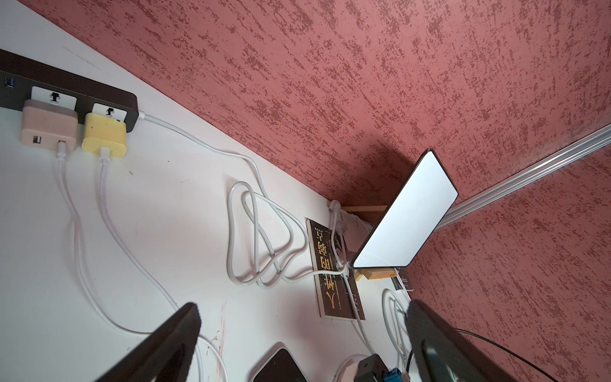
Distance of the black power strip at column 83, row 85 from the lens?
~27 centimeters
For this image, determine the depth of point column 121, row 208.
~27 centimeters
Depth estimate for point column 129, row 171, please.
~30 centimeters
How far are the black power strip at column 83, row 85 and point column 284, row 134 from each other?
~34 centimeters
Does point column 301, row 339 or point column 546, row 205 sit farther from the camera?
point column 546, row 205
